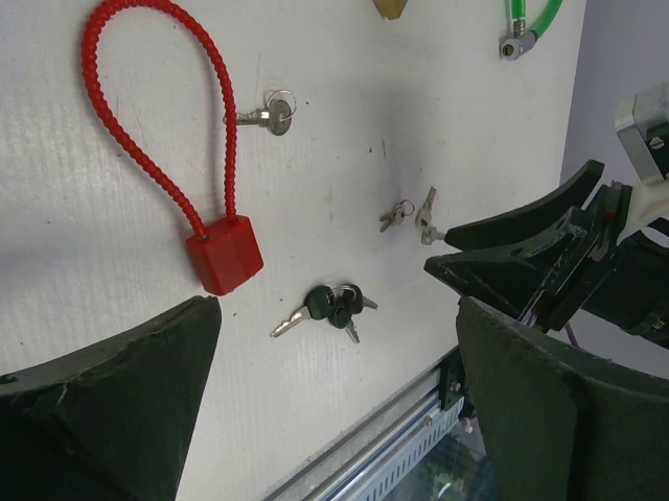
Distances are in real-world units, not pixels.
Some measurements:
As the crow flies, the spot at pixel (487,319) to the spot at pixel (584,279) is 158 millimeters.
The spot at pixel (584,279) appears at a camera distance of 236 millimeters.
The range from the camera to the spot at pixel (364,63) is 277 millimeters.
In this image, the depth of the spot at pixel (254,367) is roughly 259 millimeters.
The z-distance from the camera to the spot at pixel (320,150) is 263 millimeters.
The direct distance between the spot at pixel (386,287) and the spot at pixel (364,63) works out to 177 millimeters.
